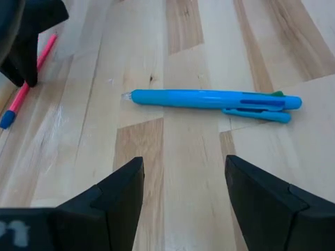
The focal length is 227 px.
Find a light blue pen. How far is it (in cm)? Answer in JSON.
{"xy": [213, 103], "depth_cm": 16.7}
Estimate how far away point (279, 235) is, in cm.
6.5
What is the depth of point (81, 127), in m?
0.228
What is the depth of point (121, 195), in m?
0.069
